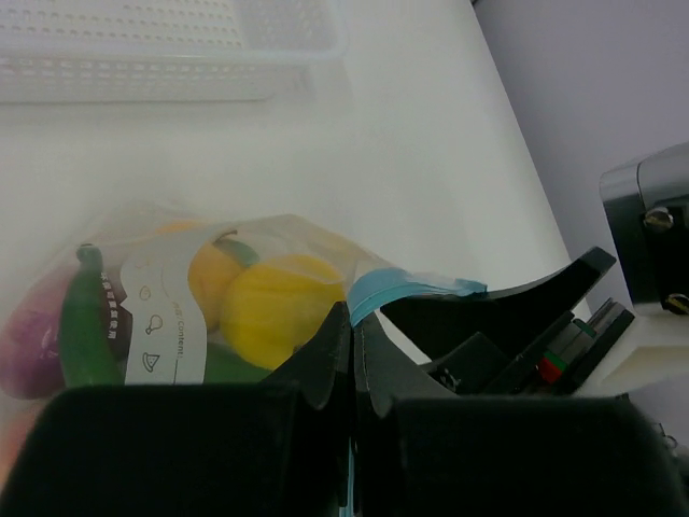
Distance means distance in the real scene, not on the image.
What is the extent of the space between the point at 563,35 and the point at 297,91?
1.367ft

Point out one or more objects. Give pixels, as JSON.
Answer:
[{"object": "bag", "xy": [282, 232]}, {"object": "yellow pepper", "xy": [275, 307]}]

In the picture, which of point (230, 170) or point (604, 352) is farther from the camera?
point (230, 170)

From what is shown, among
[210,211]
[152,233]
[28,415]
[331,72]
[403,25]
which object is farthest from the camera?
[403,25]

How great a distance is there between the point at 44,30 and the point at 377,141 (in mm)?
313

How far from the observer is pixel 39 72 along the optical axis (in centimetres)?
26.7

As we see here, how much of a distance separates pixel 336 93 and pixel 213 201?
202 millimetres

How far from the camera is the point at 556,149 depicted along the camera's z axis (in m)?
0.62

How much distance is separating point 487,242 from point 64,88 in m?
0.44

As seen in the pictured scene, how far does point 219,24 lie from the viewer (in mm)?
417

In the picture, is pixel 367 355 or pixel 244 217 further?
pixel 244 217

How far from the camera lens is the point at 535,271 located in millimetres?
534

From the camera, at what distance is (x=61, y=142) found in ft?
1.03

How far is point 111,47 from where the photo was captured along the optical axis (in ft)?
0.82

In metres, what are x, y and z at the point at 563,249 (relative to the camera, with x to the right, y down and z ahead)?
(0.296, -0.014, 0.581)

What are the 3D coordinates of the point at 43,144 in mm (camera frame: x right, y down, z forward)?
(-228, -85, 309)

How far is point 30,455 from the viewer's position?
0.03 m

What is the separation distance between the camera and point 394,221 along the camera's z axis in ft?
1.47
